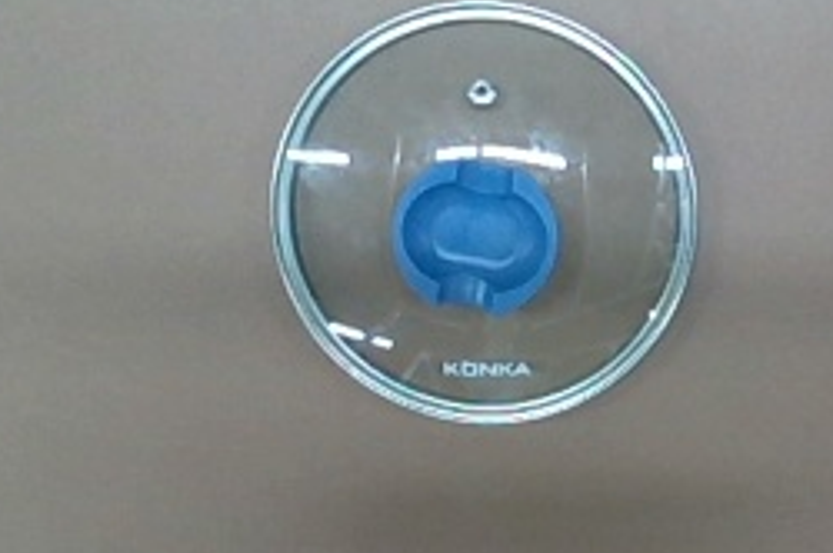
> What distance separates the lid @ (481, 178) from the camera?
Maybe 464 mm.
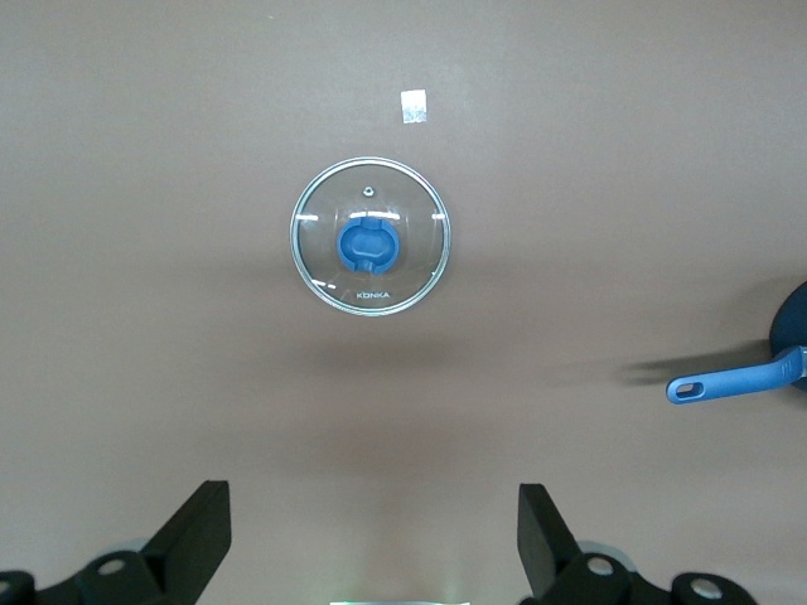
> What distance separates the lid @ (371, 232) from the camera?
Maybe 467 mm.
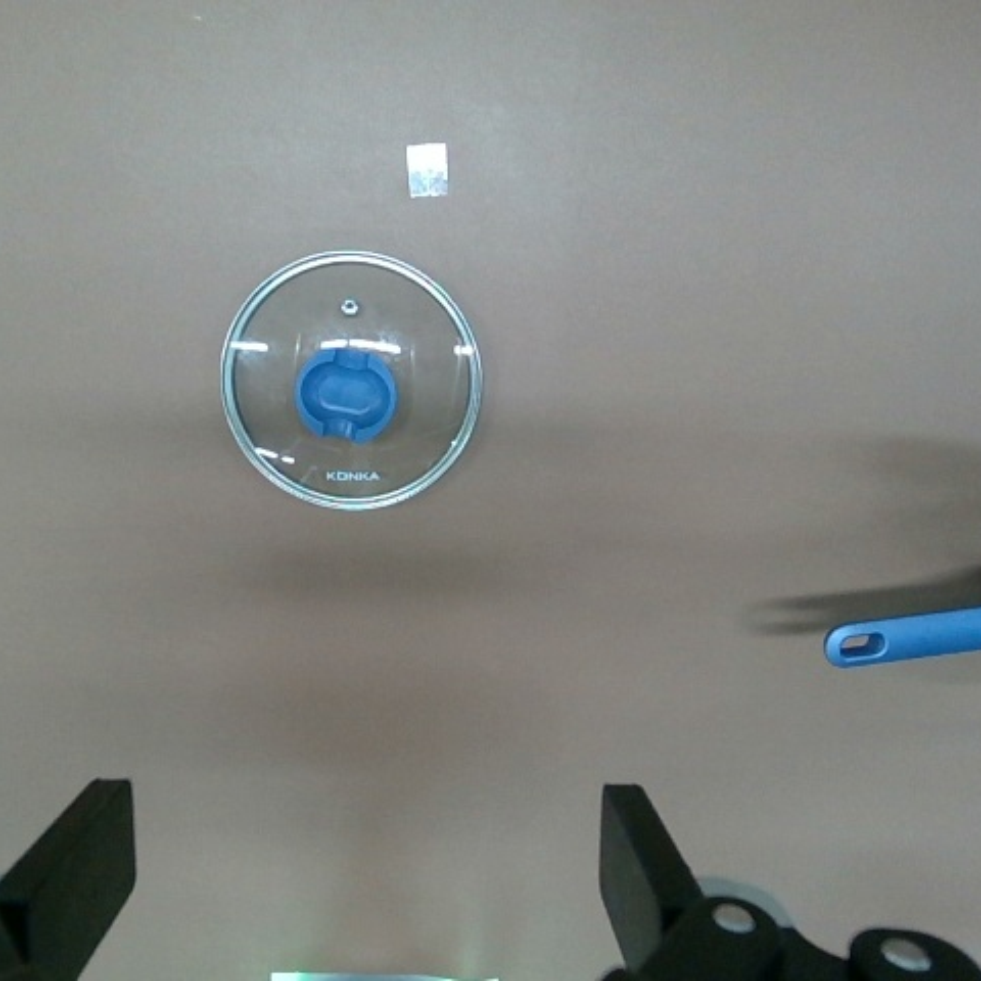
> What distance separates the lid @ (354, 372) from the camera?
Maybe 466 mm.
